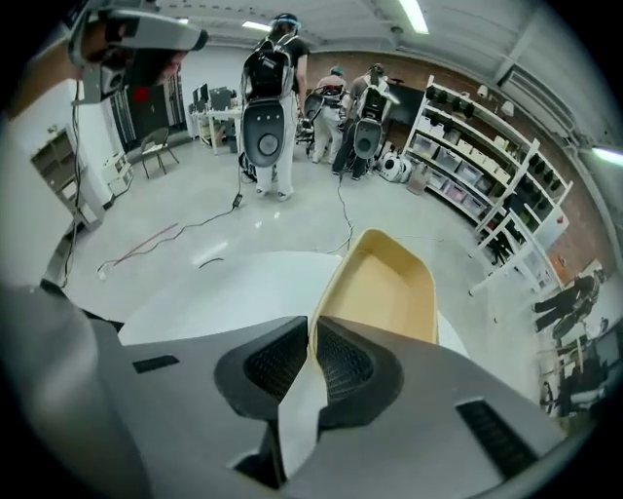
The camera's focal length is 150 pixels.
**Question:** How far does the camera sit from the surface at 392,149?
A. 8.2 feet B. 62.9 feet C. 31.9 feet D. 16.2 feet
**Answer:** A

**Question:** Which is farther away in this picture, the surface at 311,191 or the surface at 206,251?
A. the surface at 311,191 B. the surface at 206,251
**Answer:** A

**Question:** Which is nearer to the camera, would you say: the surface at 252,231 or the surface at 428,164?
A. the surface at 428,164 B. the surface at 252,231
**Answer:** B

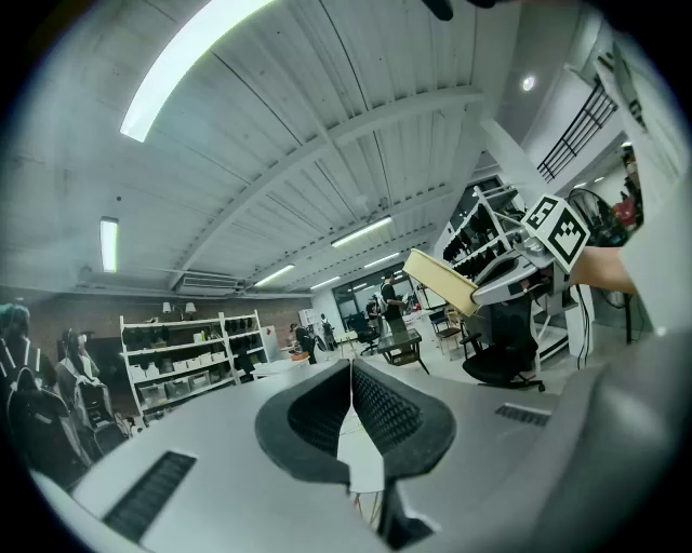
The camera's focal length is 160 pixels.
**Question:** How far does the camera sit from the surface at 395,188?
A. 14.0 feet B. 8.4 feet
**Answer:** B

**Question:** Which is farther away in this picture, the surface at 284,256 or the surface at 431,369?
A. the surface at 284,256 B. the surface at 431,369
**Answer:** A

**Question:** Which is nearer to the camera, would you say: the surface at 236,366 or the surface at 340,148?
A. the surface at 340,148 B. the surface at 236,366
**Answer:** A

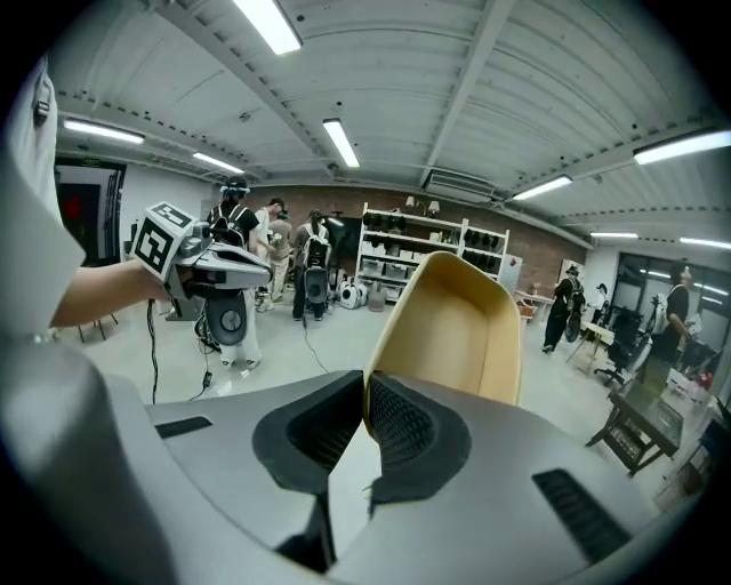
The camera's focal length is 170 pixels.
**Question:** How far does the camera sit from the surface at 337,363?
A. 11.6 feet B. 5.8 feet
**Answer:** B

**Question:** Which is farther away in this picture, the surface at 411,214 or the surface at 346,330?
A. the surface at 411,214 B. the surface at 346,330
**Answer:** A

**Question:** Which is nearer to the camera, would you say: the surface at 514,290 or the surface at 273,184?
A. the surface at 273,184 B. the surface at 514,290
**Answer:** B

